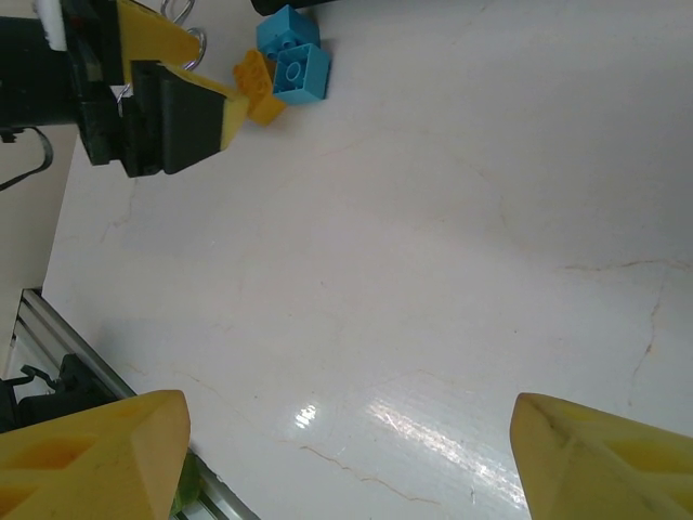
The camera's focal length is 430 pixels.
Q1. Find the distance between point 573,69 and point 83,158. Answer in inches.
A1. About 22.5 inches.

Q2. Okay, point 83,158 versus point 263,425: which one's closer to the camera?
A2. Point 263,425.

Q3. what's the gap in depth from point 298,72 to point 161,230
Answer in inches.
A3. About 5.0 inches.

